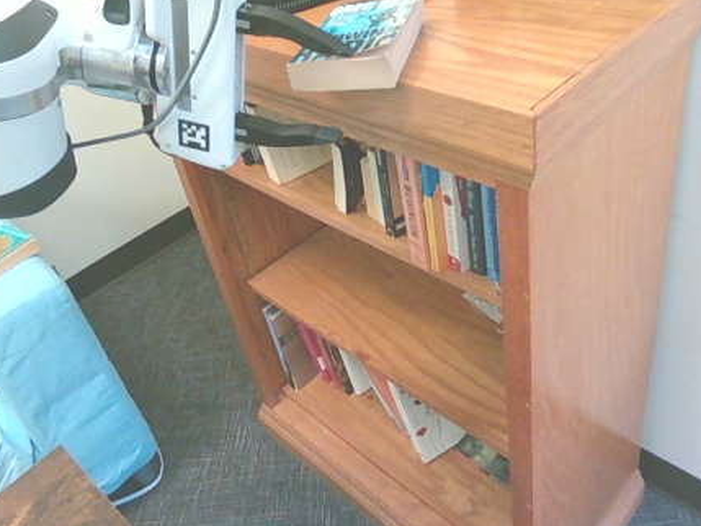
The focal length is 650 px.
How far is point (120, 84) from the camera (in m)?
0.56
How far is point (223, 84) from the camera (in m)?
0.57
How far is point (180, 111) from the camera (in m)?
0.60
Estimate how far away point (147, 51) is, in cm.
55.4
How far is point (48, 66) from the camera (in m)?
0.51
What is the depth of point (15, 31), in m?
0.48
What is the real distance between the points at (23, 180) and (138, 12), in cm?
16.8
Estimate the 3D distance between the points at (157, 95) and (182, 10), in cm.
9.1
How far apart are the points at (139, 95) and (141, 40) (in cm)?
5.0
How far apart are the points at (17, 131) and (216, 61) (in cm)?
16.6
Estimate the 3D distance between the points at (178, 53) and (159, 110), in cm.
6.6
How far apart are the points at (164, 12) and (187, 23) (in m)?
0.02
